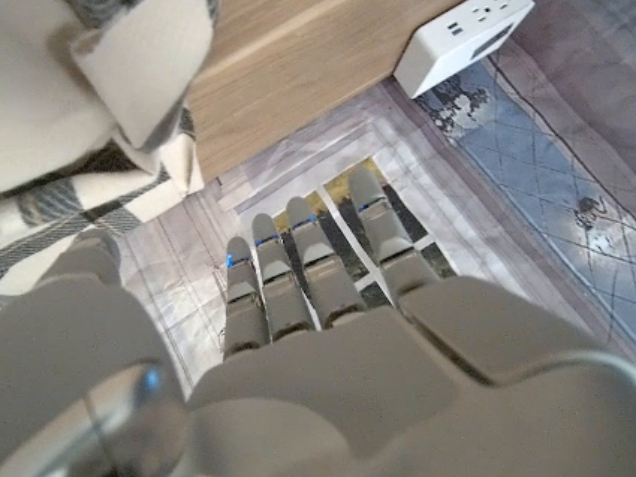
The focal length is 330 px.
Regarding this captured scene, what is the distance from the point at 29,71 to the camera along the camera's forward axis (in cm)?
15.9

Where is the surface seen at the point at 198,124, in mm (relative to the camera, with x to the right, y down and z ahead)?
(-119, -103, 317)

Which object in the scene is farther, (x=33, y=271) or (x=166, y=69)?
(x=33, y=271)

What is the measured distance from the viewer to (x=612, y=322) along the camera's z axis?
17.12 inches

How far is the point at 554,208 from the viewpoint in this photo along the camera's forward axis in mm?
476

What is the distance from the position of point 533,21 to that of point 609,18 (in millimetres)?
83

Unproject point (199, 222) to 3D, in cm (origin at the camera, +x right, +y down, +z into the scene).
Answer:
(-15.5, -2.0, 41.4)

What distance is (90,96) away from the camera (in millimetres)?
199

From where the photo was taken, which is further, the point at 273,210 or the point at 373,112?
the point at 373,112

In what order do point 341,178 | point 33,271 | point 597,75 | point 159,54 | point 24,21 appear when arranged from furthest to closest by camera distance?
point 597,75 → point 341,178 → point 33,271 → point 159,54 → point 24,21

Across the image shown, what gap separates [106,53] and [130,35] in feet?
0.05

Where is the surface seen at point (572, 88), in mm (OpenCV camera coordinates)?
(326, -179, 527)

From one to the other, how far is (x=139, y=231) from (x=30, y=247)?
0.13 m

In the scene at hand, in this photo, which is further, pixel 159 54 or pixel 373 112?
pixel 373 112

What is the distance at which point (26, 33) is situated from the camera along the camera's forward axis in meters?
0.14

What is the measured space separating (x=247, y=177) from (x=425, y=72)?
0.806 ft

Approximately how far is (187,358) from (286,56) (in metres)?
0.32

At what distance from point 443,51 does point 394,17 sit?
76 millimetres

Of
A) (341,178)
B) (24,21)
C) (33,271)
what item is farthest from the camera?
(341,178)

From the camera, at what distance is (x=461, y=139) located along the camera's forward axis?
0.49m

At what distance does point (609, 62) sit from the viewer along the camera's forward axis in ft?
1.72

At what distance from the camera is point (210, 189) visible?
1.407 feet

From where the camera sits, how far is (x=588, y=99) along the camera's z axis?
0.52 metres
